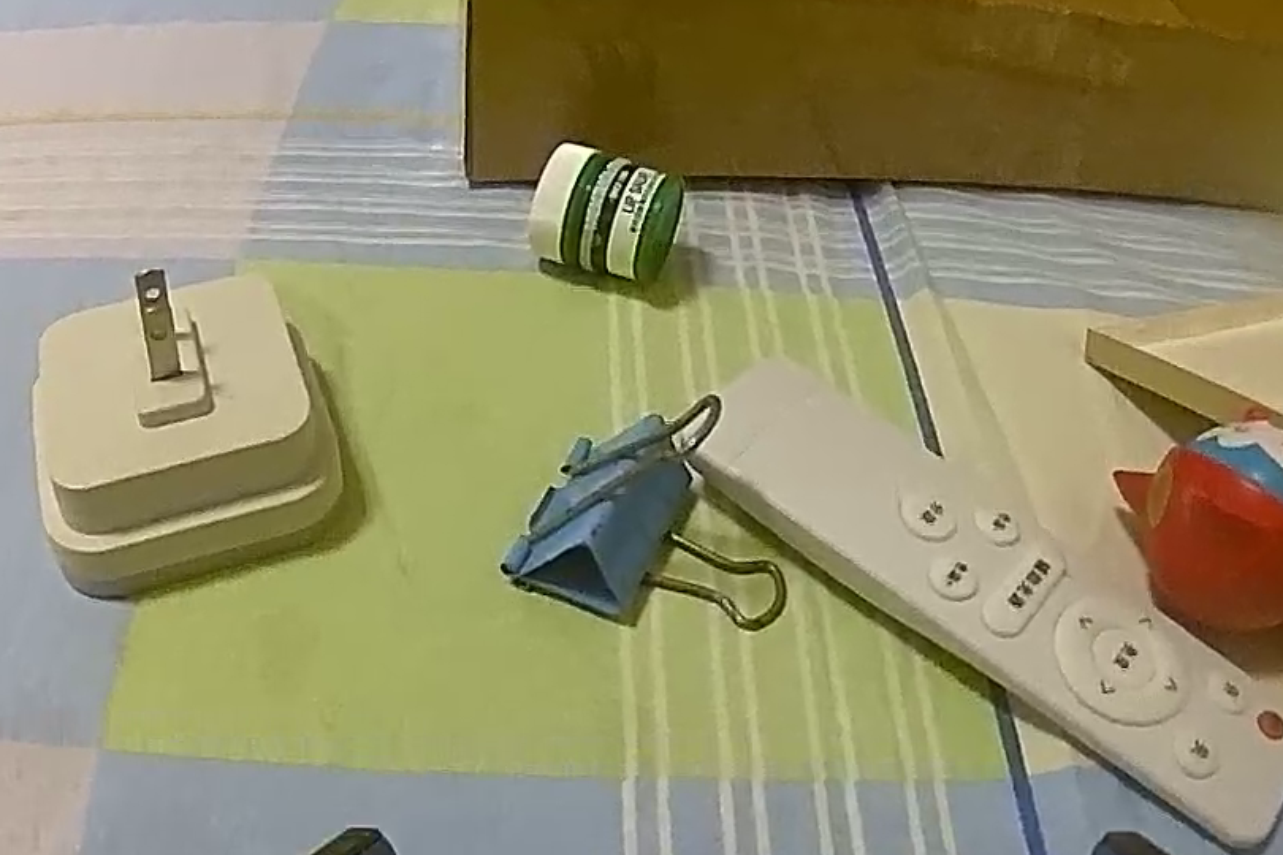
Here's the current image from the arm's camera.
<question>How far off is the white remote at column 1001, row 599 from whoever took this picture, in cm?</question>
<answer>22.9 cm</answer>
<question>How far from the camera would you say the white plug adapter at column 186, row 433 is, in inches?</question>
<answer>8.2 in</answer>
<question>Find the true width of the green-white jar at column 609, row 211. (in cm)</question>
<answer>3.8 cm</answer>
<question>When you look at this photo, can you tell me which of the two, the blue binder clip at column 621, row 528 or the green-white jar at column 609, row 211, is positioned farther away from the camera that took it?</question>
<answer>the green-white jar</answer>
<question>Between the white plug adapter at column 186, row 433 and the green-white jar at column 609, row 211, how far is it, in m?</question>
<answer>0.119 m</answer>
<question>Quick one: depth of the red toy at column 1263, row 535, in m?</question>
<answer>0.221 m</answer>
